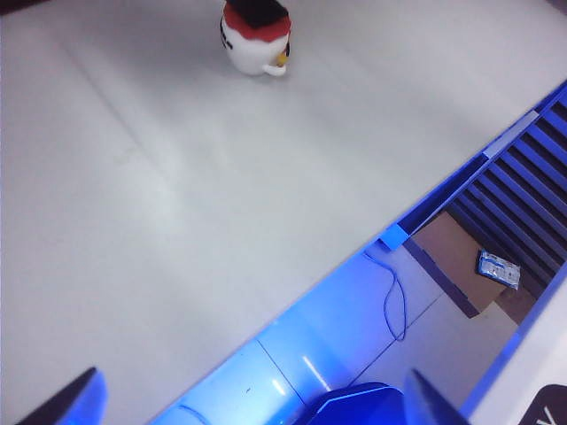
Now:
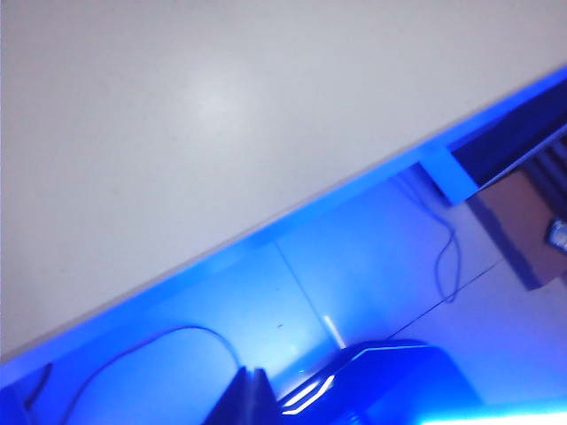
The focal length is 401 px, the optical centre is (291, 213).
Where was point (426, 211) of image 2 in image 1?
[369, 258]
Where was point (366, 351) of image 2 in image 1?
[329, 401]
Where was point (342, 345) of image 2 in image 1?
[308, 399]
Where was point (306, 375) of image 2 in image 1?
out of view
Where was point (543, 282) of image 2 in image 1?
[481, 309]
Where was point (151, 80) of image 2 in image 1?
[102, 308]
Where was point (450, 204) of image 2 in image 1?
[389, 249]
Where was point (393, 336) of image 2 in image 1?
[353, 382]
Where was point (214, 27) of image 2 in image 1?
[141, 258]
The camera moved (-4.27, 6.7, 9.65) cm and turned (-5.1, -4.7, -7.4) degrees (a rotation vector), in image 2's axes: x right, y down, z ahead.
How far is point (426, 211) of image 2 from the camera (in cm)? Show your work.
Match in image 1: (369, 258)
Lens distortion: small
Corrected for the turn = (369, 258) rotated by (5.1, 4.7, 7.4) degrees = (399, 235)
Parallax in x = 399 - 426 = -27 px
Pixels from centre = 399 - 291 = 108 px
Depth = (focal length * move right - pixels from centre * move ahead) / parallax = (401 * (-4.27) - 108 * 9.65) / (-27) = (-1712.27 - 1042.2) / (-27) = -2754.47 / (-27) = 102.0 cm
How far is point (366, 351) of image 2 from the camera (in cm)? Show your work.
Match in image 1: (329, 401)
Lens distortion: small
Corrected for the turn = (329, 401) rotated by (5.1, 4.7, 7.4) degrees = (339, 366)
Parallax in x = 339 - 366 = -27 px
Pixels from centre = 339 - 291 = 48 px
Depth = (focal length * move right - pixels from centre * move ahead) / parallax = (401 * (-4.27) - 48 * 9.65) / (-27) = (-1712.27 - 463.2) / (-27) = -2175.47 / (-27) = 80.6 cm
